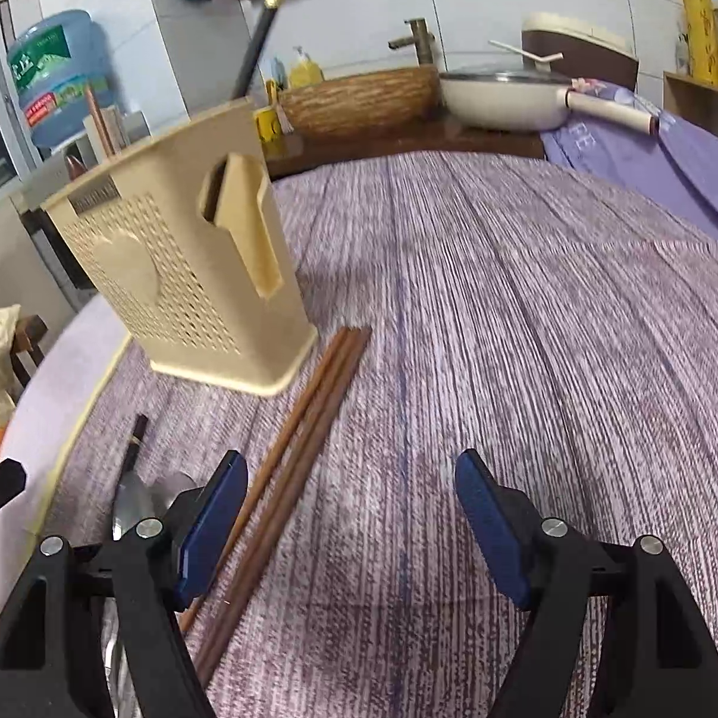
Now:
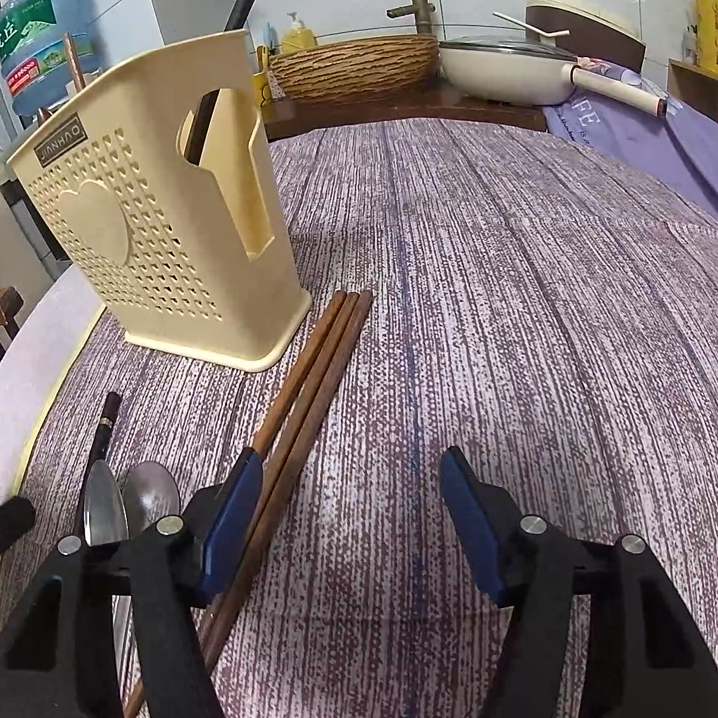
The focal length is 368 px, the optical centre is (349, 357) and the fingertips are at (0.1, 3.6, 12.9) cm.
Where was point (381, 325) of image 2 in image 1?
[378, 355]
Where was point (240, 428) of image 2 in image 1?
[255, 445]
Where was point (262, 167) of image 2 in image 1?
[270, 220]
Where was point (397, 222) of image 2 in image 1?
[396, 260]
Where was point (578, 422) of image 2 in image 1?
[552, 435]
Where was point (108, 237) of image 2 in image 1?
[139, 280]
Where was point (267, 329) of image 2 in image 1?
[279, 360]
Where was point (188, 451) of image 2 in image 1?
[210, 465]
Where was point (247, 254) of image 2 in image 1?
[259, 296]
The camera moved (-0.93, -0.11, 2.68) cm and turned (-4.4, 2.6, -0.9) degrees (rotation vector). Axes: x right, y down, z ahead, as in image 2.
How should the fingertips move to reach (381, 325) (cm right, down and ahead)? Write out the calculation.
In image 1: (378, 355)
Lens distortion: small
With the camera's turn undone = (378, 355) rotated by (4.4, -2.6, 0.9) degrees = (362, 327)
Disparity in x = 362 - 381 = -19 px
Pixels from centre = 362 - 349 = 13 px
Depth = (focal length · move right - pixels from centre · move ahead) / disparity = (368 · (-0.93) - 13 · 2.68) / (-19) = (-342.24 - 34.84) / (-19) = -377.08 / (-19) = 19.8 cm
Right of the camera = (x - centre x) · depth / focal length = (381 - 349) · 19.8 / 368 = 1.7 cm
Down from the camera = (y - centre y) · depth / focal length = (325 - 357) · 19.8 / 368 = -1.7 cm
Offset = (right, down, depth) - fingertips = (1.7, -1.7, 19.8) - (0.1, 3.6, 12.9) = (1.6, -5.3, 6.9) cm
Between the fingers? no
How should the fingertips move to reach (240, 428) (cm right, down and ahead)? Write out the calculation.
In image 1: (255, 445)
Lens distortion: too large to triangulate
Estimated depth ≈ 16.5 cm
Right of the camera ≈ -5.1 cm
Down from the camera ≈ 3.3 cm
Offset = (right, down, depth) - fingertips = (-5.1, 3.3, 16.5) - (0.1, 3.6, 12.9) = (-5.2, -0.3, 3.6) cm
Between the fingers? no
